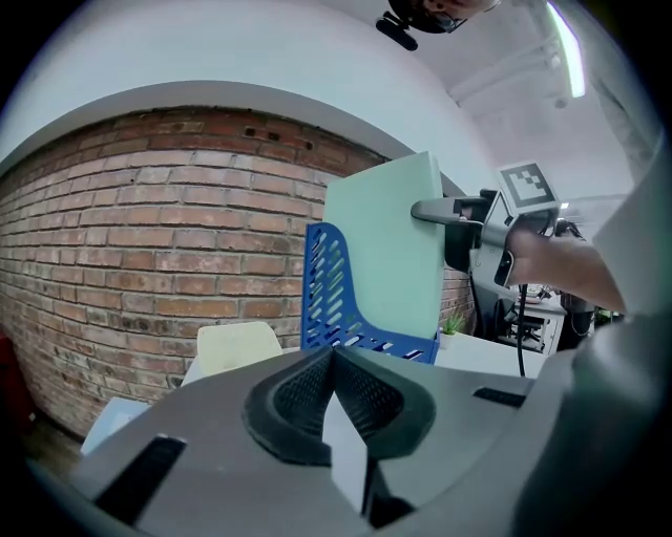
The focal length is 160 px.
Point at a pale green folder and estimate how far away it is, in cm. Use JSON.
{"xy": [395, 251], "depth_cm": 23.1}
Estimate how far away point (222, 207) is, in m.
0.347
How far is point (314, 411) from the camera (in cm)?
7.8
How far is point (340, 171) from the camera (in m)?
0.494
